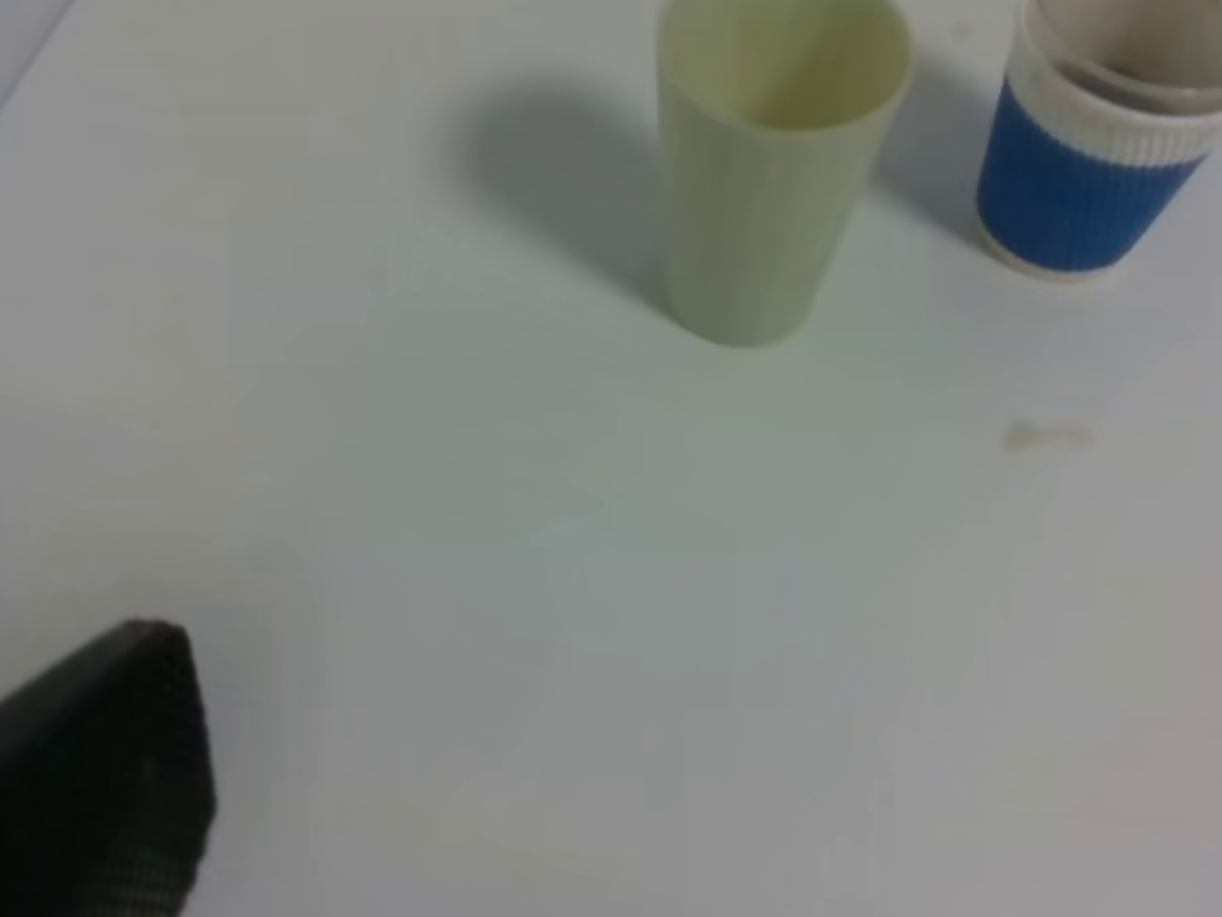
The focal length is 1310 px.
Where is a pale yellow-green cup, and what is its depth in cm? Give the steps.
Pixel: (785, 55)
Endpoints: (663, 153), (880, 144)
Span in pixels = √((880 - 663)² + (153 - 144)²) = 217 px
Physical span ≈ 5.9 cm
Depth = focal length × physical span / span in pixels = 1310 × 5.9 / 217 = 35.6 cm
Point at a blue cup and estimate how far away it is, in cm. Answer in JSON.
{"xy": [1142, 50], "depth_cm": 41.2}
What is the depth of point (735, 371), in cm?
42.3
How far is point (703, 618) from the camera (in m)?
0.367
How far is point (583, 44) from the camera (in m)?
0.522
